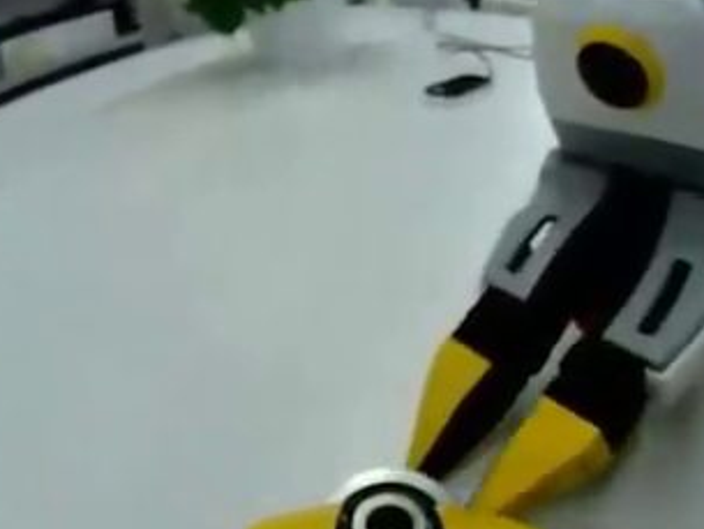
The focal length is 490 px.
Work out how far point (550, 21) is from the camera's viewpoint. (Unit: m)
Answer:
0.124 m
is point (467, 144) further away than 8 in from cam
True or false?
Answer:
true
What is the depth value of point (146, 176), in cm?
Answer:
37.5 cm
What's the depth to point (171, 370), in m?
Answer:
0.196 m
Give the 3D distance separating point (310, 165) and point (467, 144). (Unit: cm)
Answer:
13.6 cm
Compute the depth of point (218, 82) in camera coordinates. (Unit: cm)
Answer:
66.2 cm
